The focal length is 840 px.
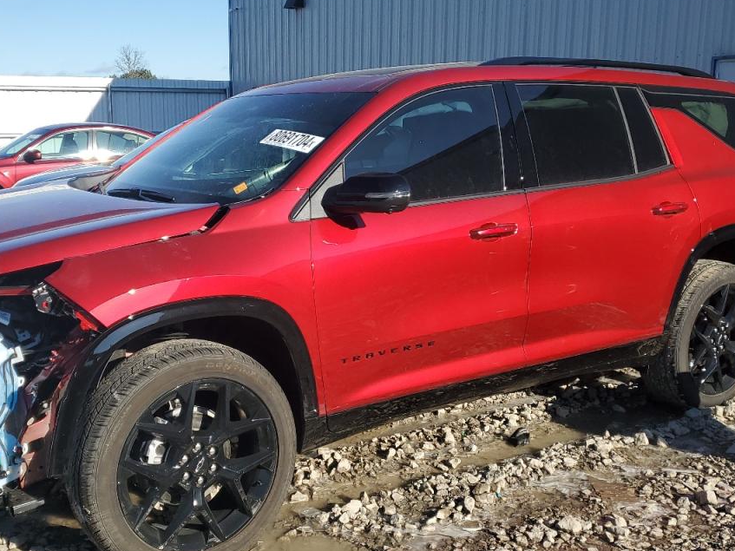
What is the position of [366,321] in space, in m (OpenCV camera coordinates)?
(0.00, 0.19, 3.40)

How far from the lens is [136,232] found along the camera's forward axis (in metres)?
2.99

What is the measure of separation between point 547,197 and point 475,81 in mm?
626

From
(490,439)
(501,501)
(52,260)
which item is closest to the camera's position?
(52,260)

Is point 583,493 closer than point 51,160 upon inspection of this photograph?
Yes

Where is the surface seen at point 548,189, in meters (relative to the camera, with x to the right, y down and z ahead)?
(0.84, -0.40, 4.01)

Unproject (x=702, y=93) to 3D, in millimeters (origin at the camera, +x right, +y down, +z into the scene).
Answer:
(1858, -1011, 4885)

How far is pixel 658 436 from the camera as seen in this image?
4.59 m

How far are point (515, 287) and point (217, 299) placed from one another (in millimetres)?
1457

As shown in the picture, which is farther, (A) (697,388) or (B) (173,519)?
(A) (697,388)

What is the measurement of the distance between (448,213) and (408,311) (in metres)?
0.47

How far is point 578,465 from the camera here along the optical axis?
4203 mm

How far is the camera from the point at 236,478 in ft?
10.2

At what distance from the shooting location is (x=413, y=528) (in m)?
3.50

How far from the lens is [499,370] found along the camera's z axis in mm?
3911

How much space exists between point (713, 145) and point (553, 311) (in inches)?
61.5

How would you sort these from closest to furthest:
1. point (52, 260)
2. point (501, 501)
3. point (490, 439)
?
point (52, 260)
point (501, 501)
point (490, 439)

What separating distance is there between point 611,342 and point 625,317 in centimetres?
14

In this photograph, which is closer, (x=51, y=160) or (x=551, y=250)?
(x=551, y=250)

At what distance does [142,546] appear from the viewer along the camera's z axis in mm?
2928

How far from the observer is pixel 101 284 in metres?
2.82

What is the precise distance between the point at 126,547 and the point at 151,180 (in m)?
1.69

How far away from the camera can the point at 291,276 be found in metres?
3.19
